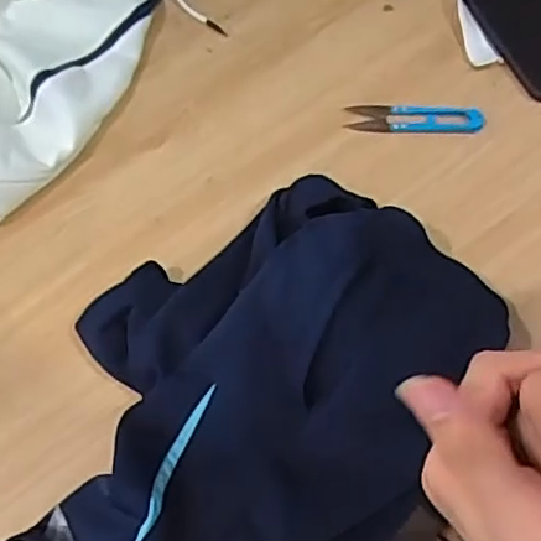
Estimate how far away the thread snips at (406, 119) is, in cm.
60.6
